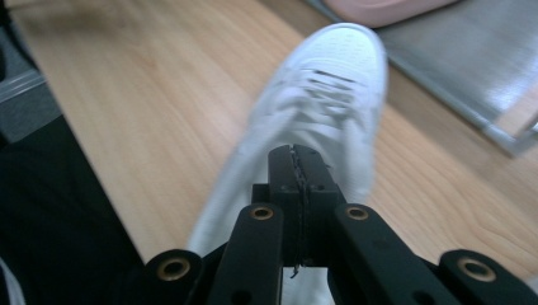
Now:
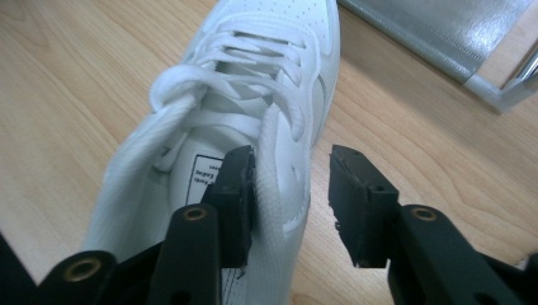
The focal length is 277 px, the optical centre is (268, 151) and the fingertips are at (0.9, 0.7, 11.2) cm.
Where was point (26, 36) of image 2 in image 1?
[139, 56]
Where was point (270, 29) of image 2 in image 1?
[341, 71]
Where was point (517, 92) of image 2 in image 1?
[526, 141]
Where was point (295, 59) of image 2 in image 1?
[359, 93]
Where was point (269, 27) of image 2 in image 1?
[340, 70]
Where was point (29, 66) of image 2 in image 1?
[140, 78]
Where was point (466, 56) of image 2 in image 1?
[486, 110]
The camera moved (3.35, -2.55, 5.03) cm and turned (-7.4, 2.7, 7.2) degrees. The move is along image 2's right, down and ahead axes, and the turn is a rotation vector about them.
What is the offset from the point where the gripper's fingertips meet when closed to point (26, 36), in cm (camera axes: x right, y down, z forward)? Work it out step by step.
Match in image 1: (139, 56)
Lens distortion: small
Without the rotation = (139, 56) rotated by (7.4, -2.7, -7.2) degrees = (101, 31)
Parallax in x = 101 - 26 = 75 px
Pixels from centre = 101 - 268 = -167 px
Depth = (focal length · move right - pixels from centre · move ahead) / parallax = (277 · 3.35 - (-167) · 5.03) / 75 = (927.95 - (-840.01)) / 75 = 1767.96 / 75 = 23.6 cm
Right of the camera ≈ -20.8 cm
Down from the camera ≈ -9.9 cm
Offset = (right, down, depth) - fingertips = (-20.8, -9.9, 23.6) - (0.9, 0.7, 11.2) = (-21.7, -10.6, 12.4) cm
Between the fingers? no
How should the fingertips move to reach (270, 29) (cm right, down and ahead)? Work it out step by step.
Match in image 1: (341, 71)
Lens distortion: small
Without the rotation = (341, 71) rotated by (7.4, -2.7, -7.2) degrees = (317, 23)
Parallax in x = 317 - 270 = 47 px
Pixels from centre = 317 - 268 = 49 px
Depth = (focal length · move right - pixels from centre · move ahead) / parallax = (277 · 3.35 - 49 · 5.03) / 47 = (927.95 - 246.47) / 47 = 681.48 / 47 = 14.5 cm
Right of the camera = (x - centre x) · depth / focal length = (270 - 268) · 14.5 / 277 = 0.1 cm
Down from the camera = (y - centre y) · depth / focal length = (29 - 151) · 14.5 / 277 = -6.4 cm
Offset = (right, down, depth) - fingertips = (0.1, -6.4, 14.5) - (0.9, 0.7, 11.2) = (-0.8, -7.1, 3.3) cm
Between the fingers? no
